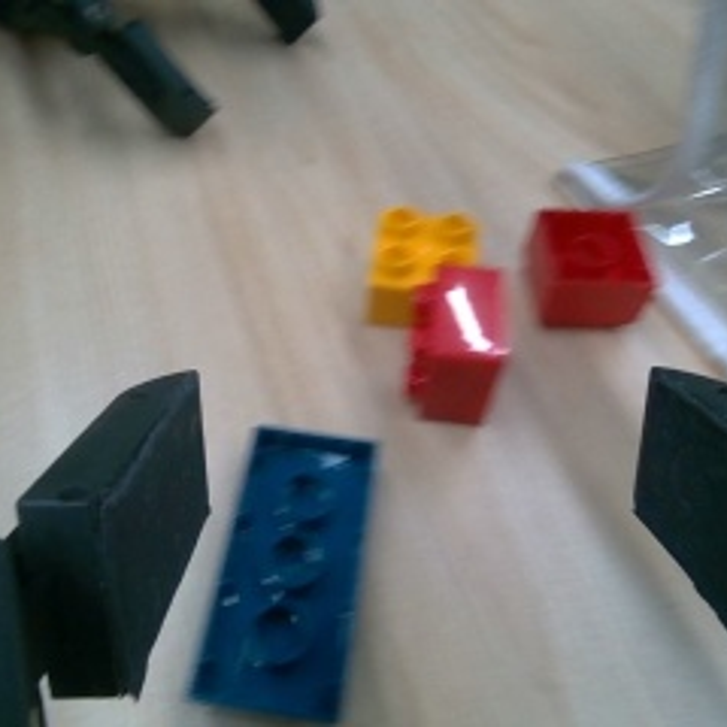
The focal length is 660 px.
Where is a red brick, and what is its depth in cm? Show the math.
Location: (589, 265)
Endpoints: (528, 269), (649, 269)
Span in pixels = 649 - 528 = 121 px
True span ≈ 3.5 cm
Depth = focal length × true span / span in pixels = 660 × 3.5 / 121 = 19.1 cm
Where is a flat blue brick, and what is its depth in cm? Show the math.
Location: (286, 570)
Endpoints: (225, 561), (356, 585)
Span in pixels = √((356 - 225)² + (585 - 561)²) = 133 px
True span ≈ 3.1 cm
Depth = focal length × true span / span in pixels = 660 × 3.1 / 133 = 15.4 cm
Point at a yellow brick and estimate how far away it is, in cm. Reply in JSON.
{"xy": [413, 258], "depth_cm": 19.0}
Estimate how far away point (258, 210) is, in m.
0.232
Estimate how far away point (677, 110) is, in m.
0.279
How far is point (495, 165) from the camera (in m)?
0.253
